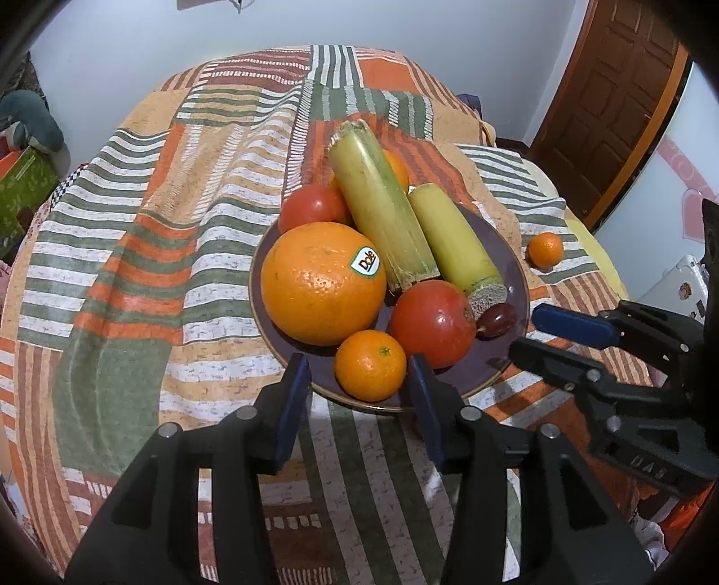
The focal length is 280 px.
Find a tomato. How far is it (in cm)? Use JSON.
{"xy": [432, 319], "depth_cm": 12.6}
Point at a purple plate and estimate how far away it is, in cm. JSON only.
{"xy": [485, 360], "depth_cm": 14.6}
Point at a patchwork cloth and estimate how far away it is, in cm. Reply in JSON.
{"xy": [128, 327], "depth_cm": 14.1}
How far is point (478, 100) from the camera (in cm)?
108.2
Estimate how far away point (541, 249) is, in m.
0.214
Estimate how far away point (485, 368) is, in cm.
14.1
